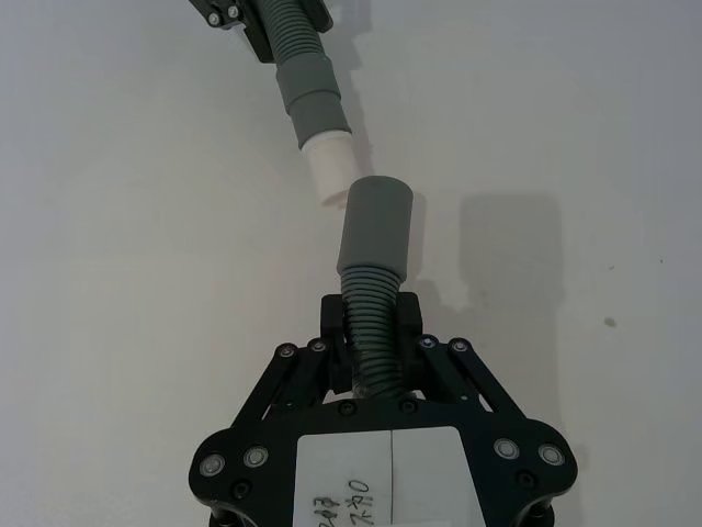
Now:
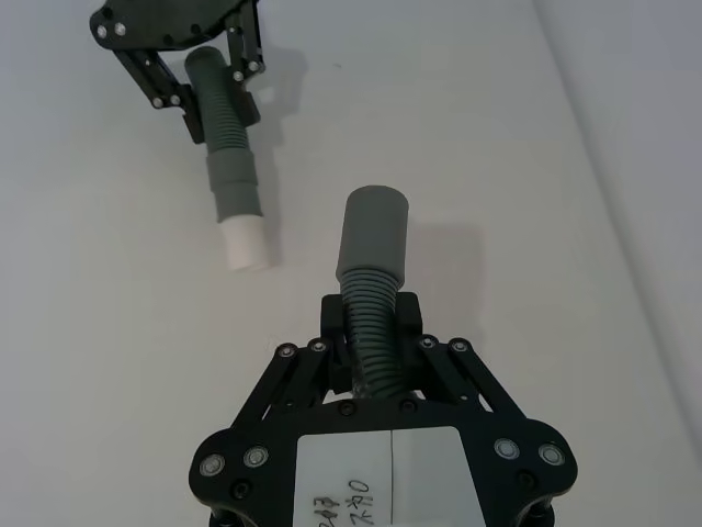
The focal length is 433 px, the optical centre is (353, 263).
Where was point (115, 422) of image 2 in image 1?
[173, 388]
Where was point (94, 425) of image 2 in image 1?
[151, 392]
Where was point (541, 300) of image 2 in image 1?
[655, 221]
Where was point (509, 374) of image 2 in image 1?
[624, 311]
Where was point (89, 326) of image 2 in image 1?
[137, 288]
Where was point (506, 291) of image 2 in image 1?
[609, 214]
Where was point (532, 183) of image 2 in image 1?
[628, 88]
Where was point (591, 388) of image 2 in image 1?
out of view
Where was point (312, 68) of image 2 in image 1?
out of view
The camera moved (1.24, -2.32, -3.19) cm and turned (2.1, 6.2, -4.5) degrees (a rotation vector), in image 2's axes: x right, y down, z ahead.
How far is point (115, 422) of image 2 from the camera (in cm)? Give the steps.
In image 1: (173, 388)
Lens distortion: small
Corrected for the turn = (173, 388) rotated by (-2.1, -6.2, 4.5) degrees = (102, 395)
Shift in y = 395 - 422 = -27 px
Pixels from centre = 395 - 263 = 132 px
Depth = (focal length × move down - pixels from centre × move ahead) / shift = (433 × (-2.32) - 132 × (-3.19)) / (-27) = (-1004.56 - (-421.08)) / (-27) = -583.48 / (-27) = 21.6 cm
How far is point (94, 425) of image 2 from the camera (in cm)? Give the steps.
In image 1: (151, 392)
Lens distortion: small
Corrected for the turn = (151, 392) rotated by (-2.1, -6.2, 4.5) degrees = (77, 399)
Shift in y = 399 - 425 = -26 px
Pixels from centre = 399 - 263 = 136 px
Depth = (focal length × move down - pixels from centre × move ahead) / shift = (433 × (-2.32) - 136 × (-3.19)) / (-26) = (-1004.56 - (-433.84)) / (-26) = -570.72 / (-26) = 22.0 cm
